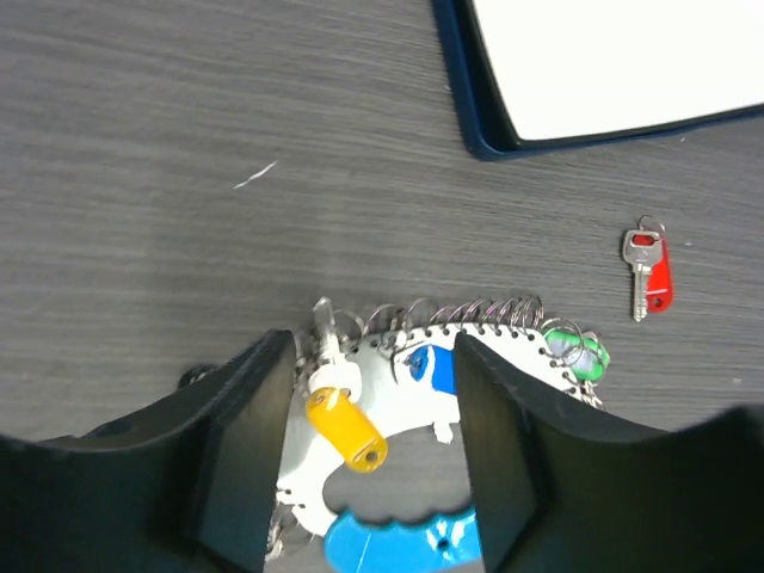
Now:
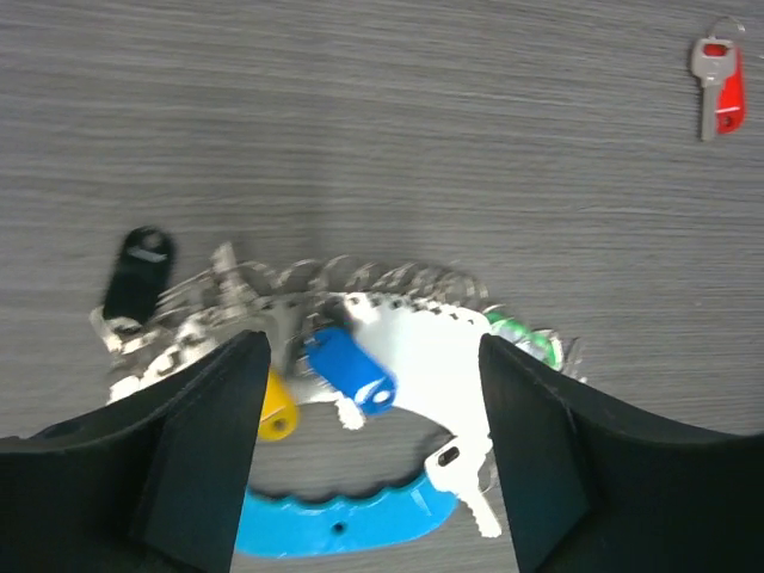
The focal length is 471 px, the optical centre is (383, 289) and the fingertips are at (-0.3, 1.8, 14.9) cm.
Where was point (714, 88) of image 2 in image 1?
[643, 273]
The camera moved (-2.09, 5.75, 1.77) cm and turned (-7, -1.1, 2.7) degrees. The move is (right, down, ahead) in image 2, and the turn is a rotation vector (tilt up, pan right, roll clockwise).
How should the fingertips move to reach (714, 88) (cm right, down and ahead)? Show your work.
Same point in image 1: (643, 273)
Lens distortion: small
Without the rotation = (643, 273) rotated by (7, 1.1, -2.7) degrees = (656, 202)
Parallax in y = 202 − 88 = 114 px
Pixels from centre = 202 − 289 = -87 px
Depth = (focal length × move down − pixels from centre × move ahead) ÷ parallax = (471 × 5.75 − (-87) × 1.77) ÷ 114 = (2708.25 − (-153.99)) ÷ 114 = 2862.24 ÷ 114 = 25.1 cm
Right of the camera ≈ 17.9 cm
Down from the camera ≈ -10.8 cm
Offset = (right, down, depth) − fingertips = (17.9, -10.8, 25.1) − (-0.3, 1.8, 14.9) = (18.2, -12.6, 10.2) cm
Between the fingers? no
